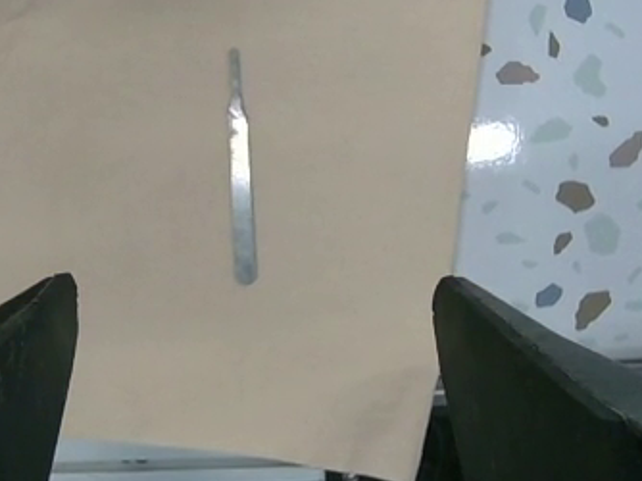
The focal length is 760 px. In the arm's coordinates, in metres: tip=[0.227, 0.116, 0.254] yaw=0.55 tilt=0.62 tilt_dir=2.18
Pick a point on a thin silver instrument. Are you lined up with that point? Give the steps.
Thin silver instrument: at (239, 126)
Where the gripper would land if lowered straight down: (280, 119)
Gap right in the picture ≈ -0.021 m
Gap up in the picture ≈ -0.004 m
Picture right, in the arm's axes = (cos(yaw), sin(yaw)) = (cos(0.55), sin(0.55)) = (0.853, 0.523)
Picture up, in the arm's axes = (-sin(yaw), cos(yaw)) = (-0.523, 0.853)
Move = gap right × picture right + gap up × picture up = -0.021 × (0.853, 0.523) + (-0.004) × (-0.523, 0.853) = (-0.016, -0.014) m
Goal = tip + move = (0.227, 0.116) + (-0.016, -0.014) = (0.211, 0.102) m
Distance to move = √((-0.016)² + (-0.014)²) = 0.021 m
Lined up (within 0.02 m)? 0.021 ≥ 0.02, so no
